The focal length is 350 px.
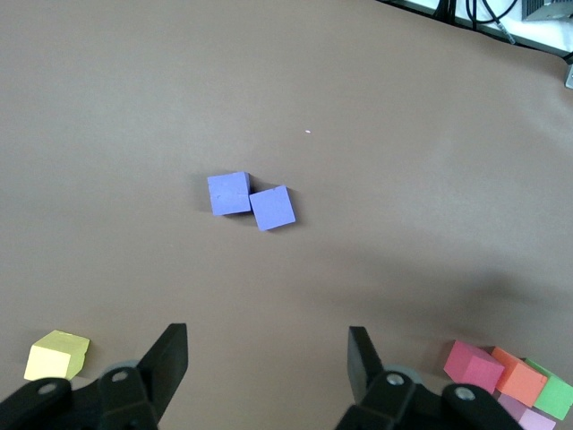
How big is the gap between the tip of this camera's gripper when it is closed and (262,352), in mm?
494

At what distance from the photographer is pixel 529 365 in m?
0.628

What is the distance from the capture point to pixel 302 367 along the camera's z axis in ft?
2.060

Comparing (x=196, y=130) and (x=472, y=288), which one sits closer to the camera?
(x=196, y=130)

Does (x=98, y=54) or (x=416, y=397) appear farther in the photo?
(x=98, y=54)

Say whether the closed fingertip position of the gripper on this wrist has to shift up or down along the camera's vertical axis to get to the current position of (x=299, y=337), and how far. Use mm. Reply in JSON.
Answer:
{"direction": "down", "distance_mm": 150}

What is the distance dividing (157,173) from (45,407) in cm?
53.6

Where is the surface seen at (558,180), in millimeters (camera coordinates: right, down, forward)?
(480, -68, 613)

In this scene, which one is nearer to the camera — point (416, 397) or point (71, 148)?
point (416, 397)

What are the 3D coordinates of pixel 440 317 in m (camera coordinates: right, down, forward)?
(0.276, 0.180, 0.629)

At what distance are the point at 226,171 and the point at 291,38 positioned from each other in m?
0.249

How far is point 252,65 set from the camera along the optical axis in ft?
1.906

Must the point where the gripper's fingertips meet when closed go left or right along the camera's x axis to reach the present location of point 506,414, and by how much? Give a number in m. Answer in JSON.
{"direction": "right", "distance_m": 0.070}

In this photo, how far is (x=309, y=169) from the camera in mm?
598

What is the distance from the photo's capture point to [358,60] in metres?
0.586

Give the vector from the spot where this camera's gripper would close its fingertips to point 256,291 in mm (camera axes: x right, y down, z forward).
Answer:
(-48, 66, 449)

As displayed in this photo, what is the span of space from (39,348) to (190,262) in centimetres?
26.8

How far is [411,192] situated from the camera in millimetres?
607

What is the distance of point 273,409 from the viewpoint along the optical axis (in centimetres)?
63.3

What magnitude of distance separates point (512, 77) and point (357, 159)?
305mm

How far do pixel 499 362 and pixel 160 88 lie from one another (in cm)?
75.0

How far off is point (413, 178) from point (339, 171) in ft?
0.426

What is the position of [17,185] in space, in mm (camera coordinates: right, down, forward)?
(-463, -56, 586)

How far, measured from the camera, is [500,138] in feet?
1.982

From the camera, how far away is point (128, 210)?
1.952 ft
